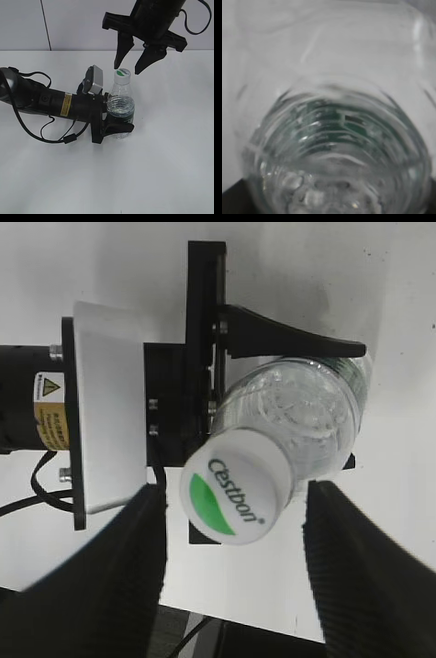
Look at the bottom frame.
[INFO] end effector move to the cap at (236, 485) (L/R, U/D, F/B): 0 mm to the left, then 6 mm up, then 5 mm forward
